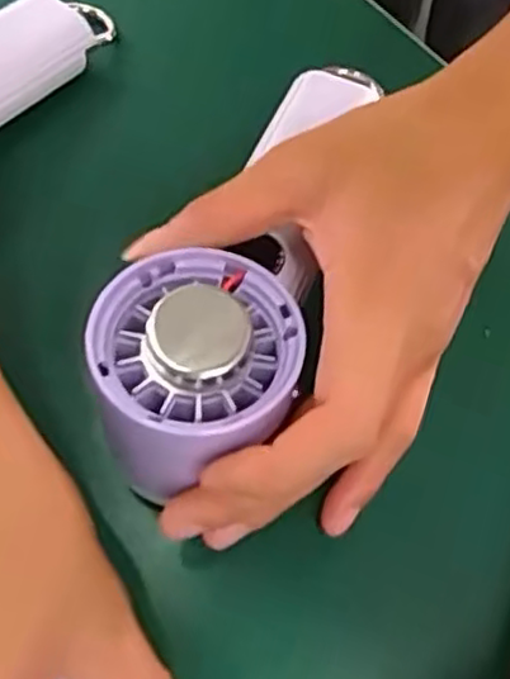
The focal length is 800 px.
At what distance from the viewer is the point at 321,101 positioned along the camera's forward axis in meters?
0.321

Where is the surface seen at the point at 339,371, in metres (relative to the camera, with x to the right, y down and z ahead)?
(0.023, 0.009, 0.221)

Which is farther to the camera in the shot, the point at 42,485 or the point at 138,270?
the point at 138,270

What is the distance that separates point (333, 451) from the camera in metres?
0.217

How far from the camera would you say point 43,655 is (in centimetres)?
20.4

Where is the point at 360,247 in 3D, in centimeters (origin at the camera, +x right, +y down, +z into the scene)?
(3.2, -2.8, 23.7)

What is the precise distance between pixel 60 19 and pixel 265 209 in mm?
155

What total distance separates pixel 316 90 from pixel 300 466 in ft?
0.570

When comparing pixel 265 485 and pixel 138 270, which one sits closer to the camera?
pixel 265 485

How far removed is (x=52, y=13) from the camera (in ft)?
1.123

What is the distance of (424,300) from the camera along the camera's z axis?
0.238 meters

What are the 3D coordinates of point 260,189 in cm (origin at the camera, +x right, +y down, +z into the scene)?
(0.2, -4.9, 25.7)

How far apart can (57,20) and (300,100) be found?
0.366 ft

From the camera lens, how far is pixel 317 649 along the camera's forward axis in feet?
1.201

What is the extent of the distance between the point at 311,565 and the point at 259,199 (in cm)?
20.7

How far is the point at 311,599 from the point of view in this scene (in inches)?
15.01

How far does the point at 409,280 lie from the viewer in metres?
0.231

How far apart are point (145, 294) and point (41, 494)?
0.073m

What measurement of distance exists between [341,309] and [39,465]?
0.091 metres

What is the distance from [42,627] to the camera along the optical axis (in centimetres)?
20.2
